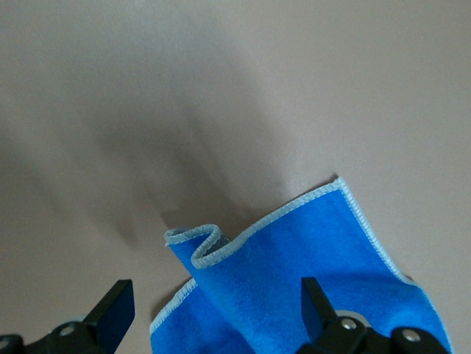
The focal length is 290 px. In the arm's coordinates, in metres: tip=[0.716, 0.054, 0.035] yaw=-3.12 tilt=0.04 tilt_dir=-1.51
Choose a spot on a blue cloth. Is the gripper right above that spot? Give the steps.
Blue cloth: at (239, 304)
Spot straight below the gripper: (219, 277)
Offset right in the picture ≈ 0.013 m
Offset up in the picture ≈ -0.016 m
Picture right, in the arm's axes = (cos(yaw), sin(yaw)) = (cos(-3.12), sin(-3.12)) = (-1.000, -0.022)
Picture up, in the arm's axes = (-sin(yaw), cos(yaw)) = (0.022, -1.000)
Move = offset right × picture right + offset up × picture up = 0.013 × (-1.000, -0.022) + (-0.016) × (0.022, -1.000) = (-0.013, 0.016) m
Goal = tip + move = (0.716, 0.054) + (-0.013, 0.016) = (0.703, 0.070) m
Length of the move = √((-0.013)² + 0.016²) = 0.021 m
Lined up (within 0.02 m)? 0.021 ≥ 0.02, so no
